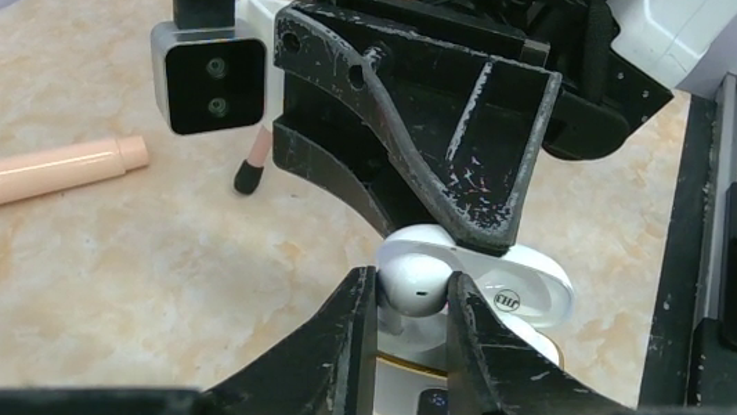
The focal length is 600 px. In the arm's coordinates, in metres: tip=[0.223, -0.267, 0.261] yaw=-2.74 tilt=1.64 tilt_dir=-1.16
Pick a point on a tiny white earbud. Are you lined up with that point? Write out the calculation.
Tiny white earbud: pixel (416, 274)
Spot straight below the gripper: (407, 289)
Gap right in the picture ~ 0.001 m
Gap up in the picture ~ 0.000 m
Picture right, in the arm's axes = (cos(yaw), sin(yaw)) = (cos(-2.74), sin(-2.74)) = (-0.920, -0.391)
Picture up, in the arm's axes = (-sin(yaw), cos(yaw)) = (0.391, -0.920)
Move = gap right * picture right + gap up * picture up = 0.001 * (-0.920, -0.391) + 0.000 * (0.391, -0.920) = (-0.001, 0.000) m
Target = tip + move = (0.223, -0.267) + (-0.001, 0.000) = (0.222, -0.267) m
Distance to move = sqrt((-0.001)**2 + 0.000**2) = 0.001 m
Lined up (within 0.02 m)? 0.001 < 0.02, so yes
